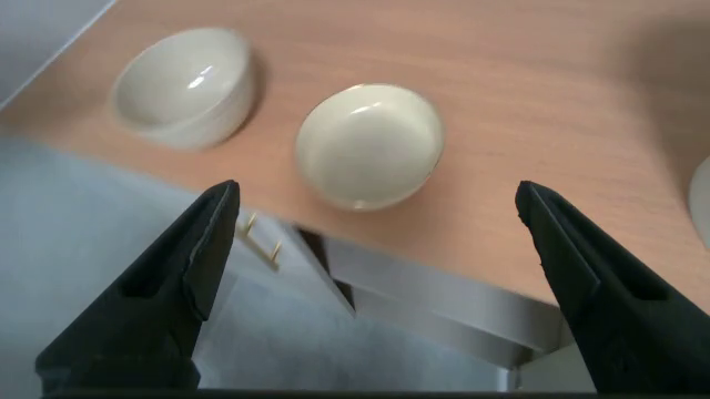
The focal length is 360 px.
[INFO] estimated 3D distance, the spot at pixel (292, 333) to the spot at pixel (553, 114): 91.9 centimeters
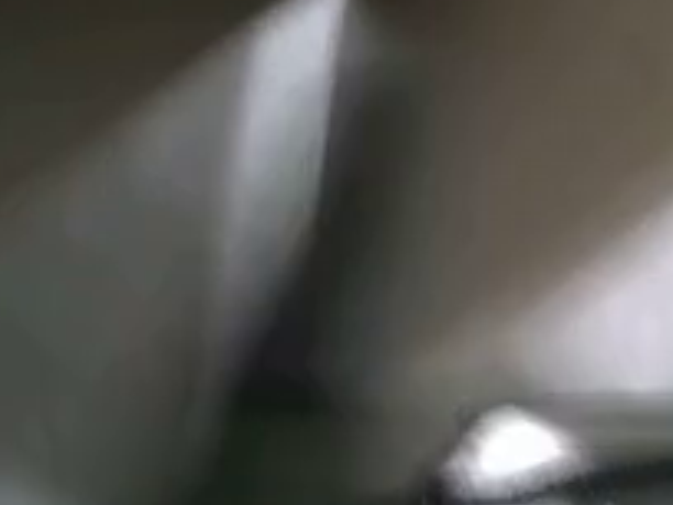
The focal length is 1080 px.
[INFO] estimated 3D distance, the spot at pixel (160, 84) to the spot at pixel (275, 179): 17.1 centimeters
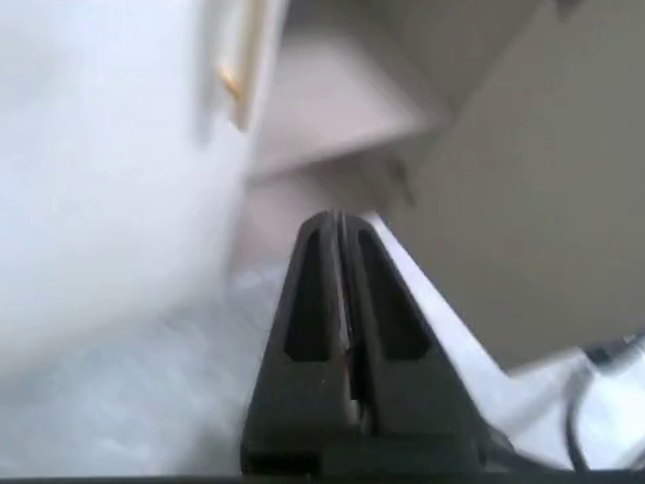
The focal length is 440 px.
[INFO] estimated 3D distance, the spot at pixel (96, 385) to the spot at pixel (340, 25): 71.0 centimeters
